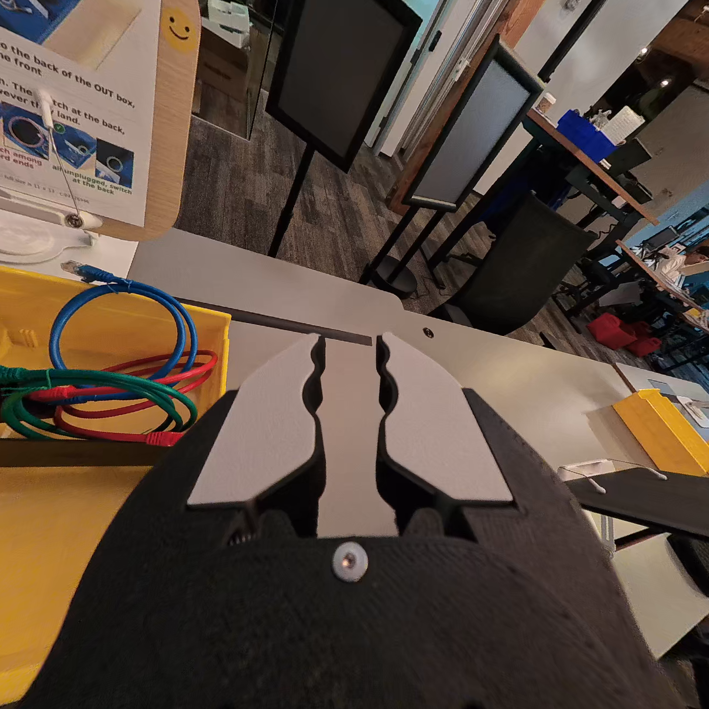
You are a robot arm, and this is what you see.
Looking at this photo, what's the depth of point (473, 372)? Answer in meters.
around 0.779 meters
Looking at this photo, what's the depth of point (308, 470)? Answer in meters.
around 0.071 meters
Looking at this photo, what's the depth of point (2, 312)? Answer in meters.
around 0.281 meters
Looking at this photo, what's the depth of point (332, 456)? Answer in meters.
around 0.421 meters
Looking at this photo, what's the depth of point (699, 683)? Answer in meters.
around 1.224 meters
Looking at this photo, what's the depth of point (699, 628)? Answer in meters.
around 1.064 meters
